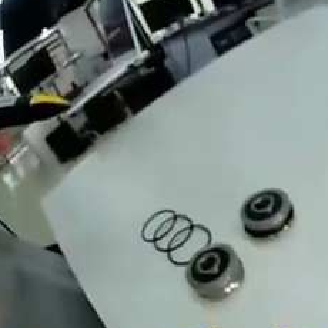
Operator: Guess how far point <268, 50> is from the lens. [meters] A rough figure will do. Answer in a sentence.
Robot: In this image, the depth of point <268, 50> is roughly 0.67 m.
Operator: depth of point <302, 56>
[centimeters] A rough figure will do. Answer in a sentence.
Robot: The camera sees point <302, 56> at a depth of 52 cm.
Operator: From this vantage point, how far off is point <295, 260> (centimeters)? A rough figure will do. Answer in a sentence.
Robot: Measured from the camera, point <295, 260> is 19 cm away.
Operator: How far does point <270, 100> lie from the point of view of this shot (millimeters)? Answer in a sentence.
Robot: Point <270, 100> lies at roughly 421 mm from the camera.
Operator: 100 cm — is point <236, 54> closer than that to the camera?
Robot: yes
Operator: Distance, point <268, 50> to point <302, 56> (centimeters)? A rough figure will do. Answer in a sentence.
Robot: Measured point to point, point <268, 50> and point <302, 56> are 16 cm apart.
